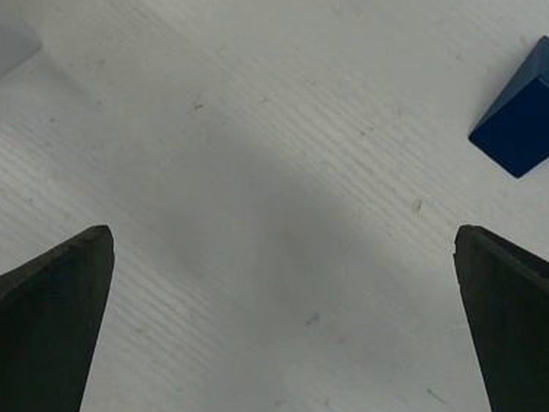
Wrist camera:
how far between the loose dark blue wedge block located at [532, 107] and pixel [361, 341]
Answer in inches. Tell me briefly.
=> Roughly 4.6 inches.
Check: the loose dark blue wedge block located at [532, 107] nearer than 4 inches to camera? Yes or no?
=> no
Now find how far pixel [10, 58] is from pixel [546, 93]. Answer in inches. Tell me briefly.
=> Around 8.2 inches, point to point.
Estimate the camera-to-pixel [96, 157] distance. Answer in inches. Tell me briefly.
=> I'd estimate 9.3 inches.
